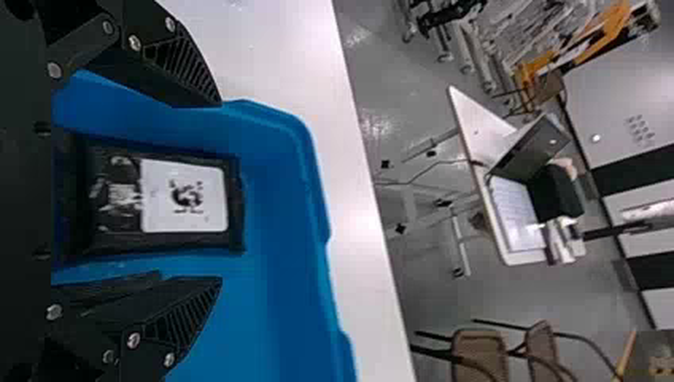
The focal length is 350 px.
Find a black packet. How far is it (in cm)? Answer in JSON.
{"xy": [142, 194], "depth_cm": 25.3}
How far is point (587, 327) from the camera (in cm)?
415.7
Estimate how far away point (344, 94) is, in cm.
54.8
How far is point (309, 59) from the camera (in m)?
0.510
